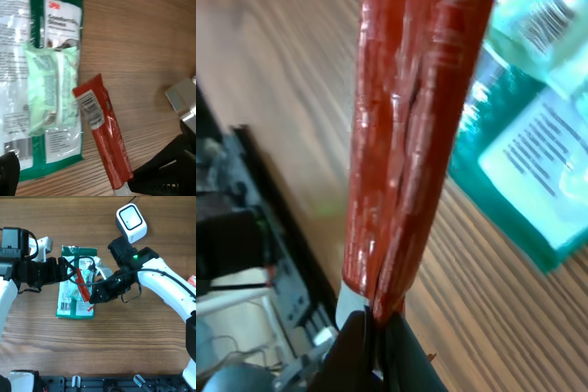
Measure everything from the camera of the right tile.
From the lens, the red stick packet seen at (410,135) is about seven centimetres away.
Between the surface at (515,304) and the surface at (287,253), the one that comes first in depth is the surface at (515,304).
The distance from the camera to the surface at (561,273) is nineteen centimetres.
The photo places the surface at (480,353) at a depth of twenty-four centimetres.
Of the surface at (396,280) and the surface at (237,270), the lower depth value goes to the surface at (396,280).
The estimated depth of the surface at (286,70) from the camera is thirty-seven centimetres.
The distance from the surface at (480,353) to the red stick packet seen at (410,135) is twenty-one centimetres.
